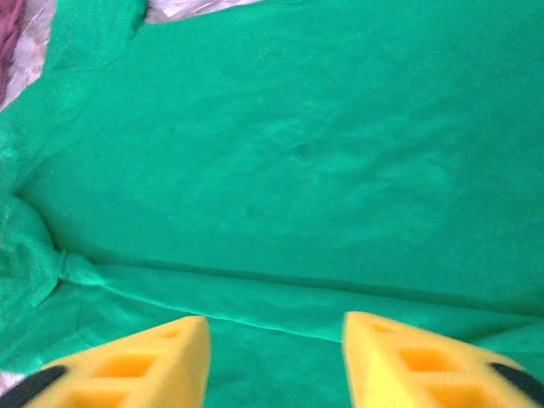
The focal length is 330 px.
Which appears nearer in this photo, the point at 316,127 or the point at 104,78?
the point at 316,127

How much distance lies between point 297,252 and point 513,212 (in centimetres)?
12.1

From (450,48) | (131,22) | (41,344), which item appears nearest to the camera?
(450,48)

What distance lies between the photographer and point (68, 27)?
0.388 meters

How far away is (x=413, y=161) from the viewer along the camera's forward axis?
0.640 ft

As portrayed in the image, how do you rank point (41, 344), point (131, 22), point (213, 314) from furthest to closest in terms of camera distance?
1. point (131, 22)
2. point (41, 344)
3. point (213, 314)

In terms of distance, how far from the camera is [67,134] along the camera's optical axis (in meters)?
0.347

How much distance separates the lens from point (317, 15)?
24.1cm

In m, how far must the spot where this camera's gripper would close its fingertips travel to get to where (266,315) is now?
0.131

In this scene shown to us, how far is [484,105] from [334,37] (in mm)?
108

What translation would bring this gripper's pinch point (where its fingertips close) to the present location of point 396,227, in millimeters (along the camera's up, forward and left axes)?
(22, 100, -71)

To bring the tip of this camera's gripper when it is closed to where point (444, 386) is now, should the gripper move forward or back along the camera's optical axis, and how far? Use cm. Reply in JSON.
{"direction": "back", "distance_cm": 3.5}

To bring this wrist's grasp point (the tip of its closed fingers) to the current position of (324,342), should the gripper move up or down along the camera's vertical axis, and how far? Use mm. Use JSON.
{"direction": "down", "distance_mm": 48}

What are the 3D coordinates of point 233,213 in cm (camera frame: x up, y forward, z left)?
(-0.7, 24.3, 2.9)

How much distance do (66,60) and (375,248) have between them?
1.281 feet

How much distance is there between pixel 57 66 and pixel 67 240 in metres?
0.208

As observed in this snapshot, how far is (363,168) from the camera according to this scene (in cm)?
20.7

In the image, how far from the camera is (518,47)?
182 mm

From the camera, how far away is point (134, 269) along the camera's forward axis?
274 millimetres

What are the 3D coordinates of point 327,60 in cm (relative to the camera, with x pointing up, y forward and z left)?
(10.1, 23.1, -3.8)

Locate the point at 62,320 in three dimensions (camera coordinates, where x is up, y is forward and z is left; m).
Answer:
(-0.106, 0.300, 0.192)

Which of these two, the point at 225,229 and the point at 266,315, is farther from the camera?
the point at 225,229

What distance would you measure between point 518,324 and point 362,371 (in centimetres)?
12.7

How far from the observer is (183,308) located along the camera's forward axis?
0.809 ft

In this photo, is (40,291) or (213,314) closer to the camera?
(213,314)

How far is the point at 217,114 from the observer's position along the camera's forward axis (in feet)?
0.872

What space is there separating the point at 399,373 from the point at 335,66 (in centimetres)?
21.0
